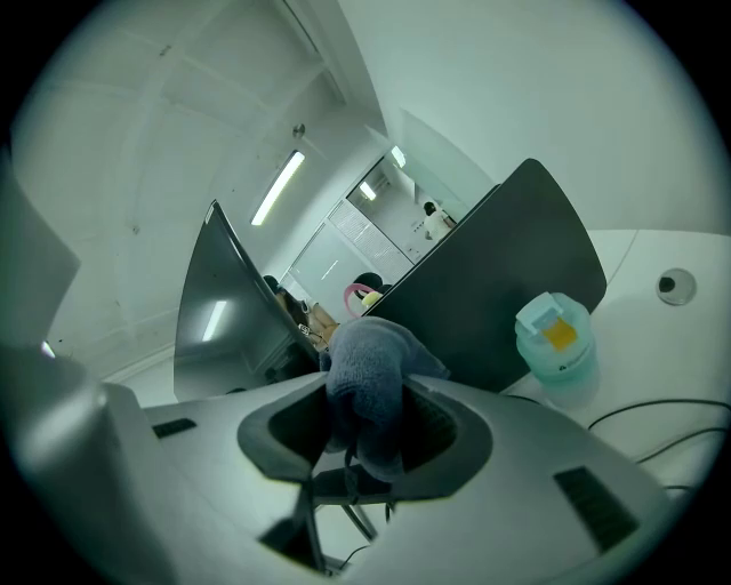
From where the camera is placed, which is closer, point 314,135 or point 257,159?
point 257,159

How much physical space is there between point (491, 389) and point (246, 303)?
1.127ft

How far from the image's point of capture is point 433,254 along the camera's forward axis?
0.630ft

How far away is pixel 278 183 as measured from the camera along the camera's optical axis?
6.099ft

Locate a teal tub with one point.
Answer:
[555, 336]

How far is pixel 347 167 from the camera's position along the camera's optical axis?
7.709ft

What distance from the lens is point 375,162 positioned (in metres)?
2.232

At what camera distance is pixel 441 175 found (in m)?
1.739

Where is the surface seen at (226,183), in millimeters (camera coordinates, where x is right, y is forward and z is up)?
(-2001, 1873, 1538)

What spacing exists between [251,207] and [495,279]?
3.646 m

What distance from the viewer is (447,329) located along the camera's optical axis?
0.208 meters

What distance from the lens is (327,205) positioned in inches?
101.37

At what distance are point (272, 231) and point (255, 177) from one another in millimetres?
1011

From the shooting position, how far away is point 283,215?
2809mm

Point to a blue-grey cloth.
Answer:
(372, 377)

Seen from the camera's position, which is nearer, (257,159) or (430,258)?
(430,258)

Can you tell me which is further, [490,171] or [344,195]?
[344,195]

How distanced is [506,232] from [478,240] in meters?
0.039

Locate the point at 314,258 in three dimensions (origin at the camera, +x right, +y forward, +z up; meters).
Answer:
(-0.842, 2.835, 0.513)
